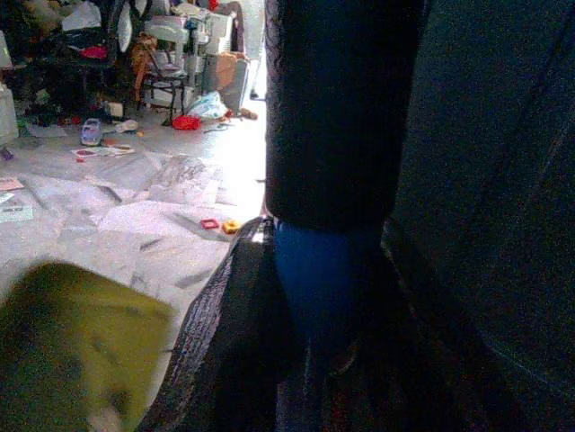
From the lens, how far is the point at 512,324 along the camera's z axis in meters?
0.381

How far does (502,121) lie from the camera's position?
348 millimetres

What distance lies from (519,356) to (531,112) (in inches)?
9.79

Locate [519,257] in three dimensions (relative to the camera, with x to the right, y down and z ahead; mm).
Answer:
(232, 45, 363)

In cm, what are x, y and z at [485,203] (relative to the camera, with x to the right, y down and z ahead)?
(20.5, -0.9, 37.5)

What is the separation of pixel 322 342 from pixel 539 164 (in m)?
0.355

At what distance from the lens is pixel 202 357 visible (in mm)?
58

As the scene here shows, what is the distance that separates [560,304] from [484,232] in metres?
0.091

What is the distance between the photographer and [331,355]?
7.1cm

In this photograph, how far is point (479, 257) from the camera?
0.391 meters

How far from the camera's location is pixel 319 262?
0.062m

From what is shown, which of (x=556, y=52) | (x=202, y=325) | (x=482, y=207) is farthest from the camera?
(x=482, y=207)

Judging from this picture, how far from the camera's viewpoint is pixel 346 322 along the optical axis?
2.71 inches

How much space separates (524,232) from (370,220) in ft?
1.199

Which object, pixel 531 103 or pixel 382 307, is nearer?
pixel 382 307

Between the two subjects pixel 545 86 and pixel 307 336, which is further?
pixel 545 86

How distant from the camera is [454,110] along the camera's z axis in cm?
37.5

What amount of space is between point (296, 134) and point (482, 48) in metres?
0.371

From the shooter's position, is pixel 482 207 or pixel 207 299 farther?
pixel 482 207

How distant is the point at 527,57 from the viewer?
1.063 ft

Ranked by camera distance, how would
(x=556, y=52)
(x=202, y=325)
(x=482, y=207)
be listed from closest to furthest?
(x=202, y=325)
(x=556, y=52)
(x=482, y=207)

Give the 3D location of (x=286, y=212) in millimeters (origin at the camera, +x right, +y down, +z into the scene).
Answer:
(0, 0, 62)

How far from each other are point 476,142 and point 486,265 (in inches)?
5.10
